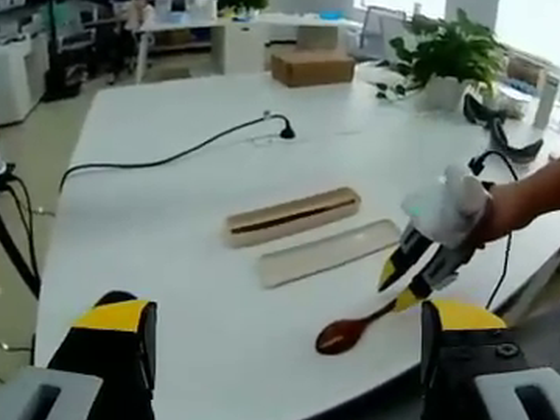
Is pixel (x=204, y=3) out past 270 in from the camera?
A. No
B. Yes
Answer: A.
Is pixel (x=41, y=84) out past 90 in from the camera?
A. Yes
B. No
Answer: A.
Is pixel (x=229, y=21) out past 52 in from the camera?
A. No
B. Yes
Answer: B.
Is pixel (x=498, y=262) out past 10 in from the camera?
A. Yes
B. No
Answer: A.
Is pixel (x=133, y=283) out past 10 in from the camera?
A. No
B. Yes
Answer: B.
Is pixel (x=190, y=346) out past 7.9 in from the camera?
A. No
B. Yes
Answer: B.
